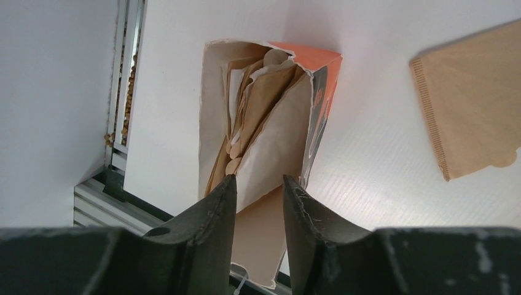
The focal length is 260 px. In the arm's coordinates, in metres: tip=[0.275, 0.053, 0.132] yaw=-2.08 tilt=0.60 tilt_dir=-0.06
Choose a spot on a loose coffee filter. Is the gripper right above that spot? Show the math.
Loose coffee filter: pixel (473, 105)
Going straight down, the gripper lands at: (273, 159)
Offset right in the picture: about 0.143 m
Offset up in the picture: about 0.028 m
Picture right, in the arm's axes = (cos(yaw), sin(yaw)) = (cos(-2.08), sin(-2.08)) = (-0.487, -0.873)
Picture up, in the arm's axes = (-sin(yaw), cos(yaw)) = (0.873, -0.487)
Move = offset right * picture right + offset up * picture up = 0.143 * (-0.487, -0.873) + 0.028 * (0.873, -0.487) = (-0.045, -0.138) m
Goal = tip + move = (0.275, 0.053) + (-0.045, -0.138) = (0.230, -0.085) m
Distance to move = sqrt((-0.045)^2 + (-0.138)^2) = 0.145 m
Lined up (within 0.02 m)? 0.145 >= 0.02, so no
